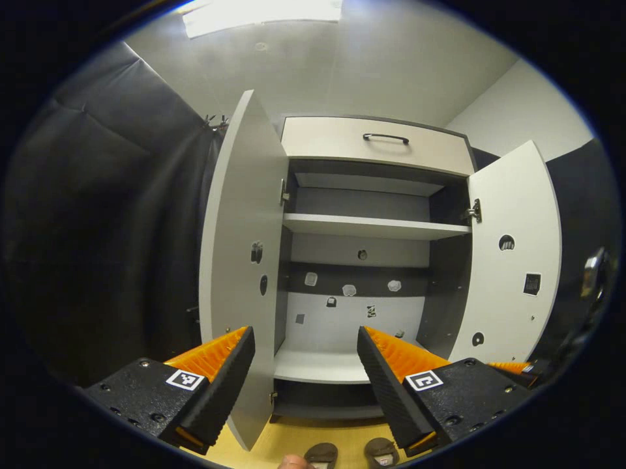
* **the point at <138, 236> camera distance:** 45 centimeters
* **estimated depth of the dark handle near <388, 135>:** 41 centimeters
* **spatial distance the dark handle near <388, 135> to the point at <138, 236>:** 73 centimeters
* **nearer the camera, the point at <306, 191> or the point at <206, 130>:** the point at <306, 191>
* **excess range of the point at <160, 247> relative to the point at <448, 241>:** 8 centimeters
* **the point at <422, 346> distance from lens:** 49 centimeters
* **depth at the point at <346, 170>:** 48 centimeters
